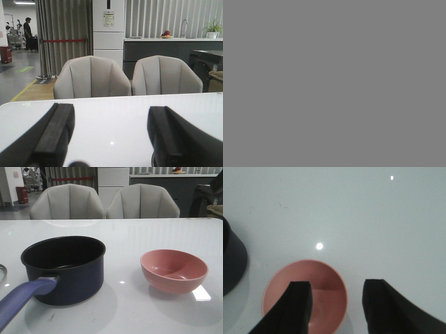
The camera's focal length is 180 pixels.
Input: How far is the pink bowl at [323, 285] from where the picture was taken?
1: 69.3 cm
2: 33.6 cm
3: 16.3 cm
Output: 2
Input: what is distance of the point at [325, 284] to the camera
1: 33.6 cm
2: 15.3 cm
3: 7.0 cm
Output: 1
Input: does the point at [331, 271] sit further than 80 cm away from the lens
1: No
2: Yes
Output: 1
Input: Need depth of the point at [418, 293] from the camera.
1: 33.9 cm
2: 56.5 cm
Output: 1
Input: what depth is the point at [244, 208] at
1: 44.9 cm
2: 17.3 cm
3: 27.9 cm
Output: 1
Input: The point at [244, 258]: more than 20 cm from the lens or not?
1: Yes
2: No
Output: 1
